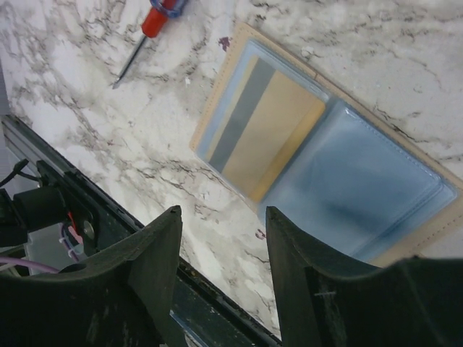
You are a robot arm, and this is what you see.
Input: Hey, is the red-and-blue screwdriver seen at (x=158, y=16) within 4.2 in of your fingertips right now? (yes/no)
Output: no
